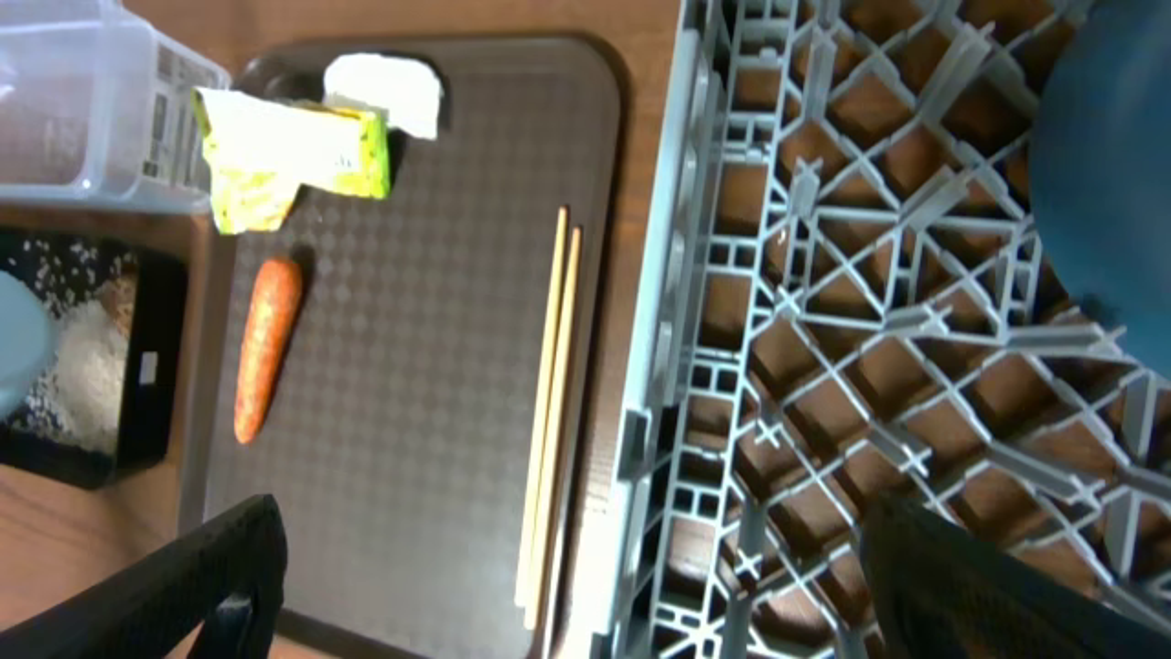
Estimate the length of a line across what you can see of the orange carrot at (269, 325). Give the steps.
True size ≈ 13.6 cm
Edge pixels: (245, 443), (284, 259)
Size in the image = √((284 − 245)² + (443 − 259)²) = 188 px
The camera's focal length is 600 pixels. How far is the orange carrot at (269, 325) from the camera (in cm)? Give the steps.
Depth = focal length × true size ÷ size in the image = 600 × 13.6 ÷ 188 = 43.4 cm
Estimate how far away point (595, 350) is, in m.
0.351
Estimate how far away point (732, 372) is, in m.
0.319
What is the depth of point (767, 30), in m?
0.318
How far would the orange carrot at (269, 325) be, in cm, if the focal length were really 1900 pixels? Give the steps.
Depth = focal length × true size ÷ size in the image = 1900 × 13.6 ÷ 188 = 137.4 cm
